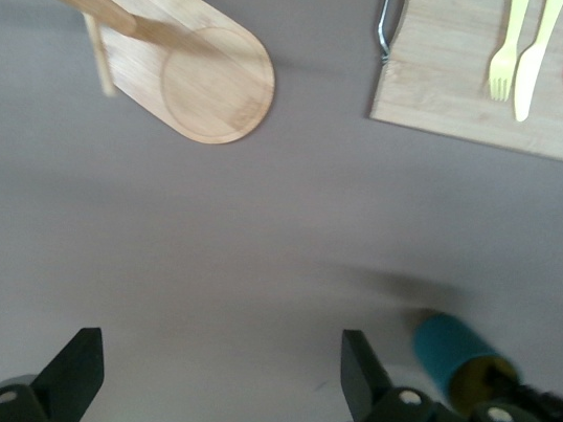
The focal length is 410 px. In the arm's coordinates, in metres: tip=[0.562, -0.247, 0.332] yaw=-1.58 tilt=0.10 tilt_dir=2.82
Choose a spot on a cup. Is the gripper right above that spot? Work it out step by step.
Cup: pixel (454, 346)
Going straight down, the gripper lands at: (246, 200)
Gap right in the image ~ 0.225 m
Gap up in the image ~ -0.152 m
Image right, in the arm's axes = (cos(yaw), sin(yaw)) = (cos(-1.58), sin(-1.58)) = (-0.009, -1.000)
Image up, in the arm's axes = (-sin(yaw), cos(yaw)) = (1.000, -0.009)
Move = gap right * image right + gap up * image up = 0.225 * (-0.009, -1.000) + (-0.152) * (1.000, -0.009) = (-0.154, -0.224) m
Target = tip + move = (0.562, -0.247) + (-0.154, -0.224) = (0.408, -0.471) m
Distance to move = sqrt((-0.154)**2 + (-0.224)**2) = 0.272 m
Lined up (within 0.02 m)? 0.272 >= 0.02, so no
